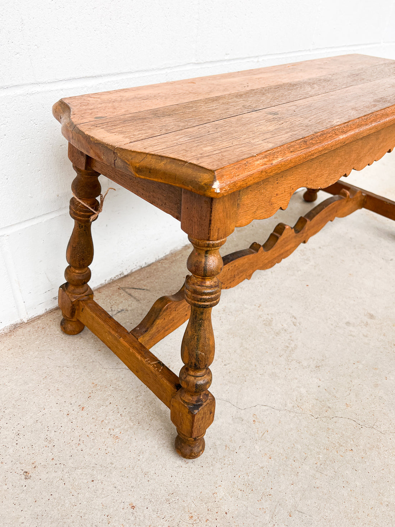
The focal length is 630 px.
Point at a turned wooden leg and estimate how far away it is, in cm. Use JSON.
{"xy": [197, 351], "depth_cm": 98.3}
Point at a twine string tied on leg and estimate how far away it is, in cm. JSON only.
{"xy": [98, 207], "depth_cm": 113.9}
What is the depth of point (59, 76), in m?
1.15
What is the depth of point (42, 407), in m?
1.11
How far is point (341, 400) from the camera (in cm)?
117.5
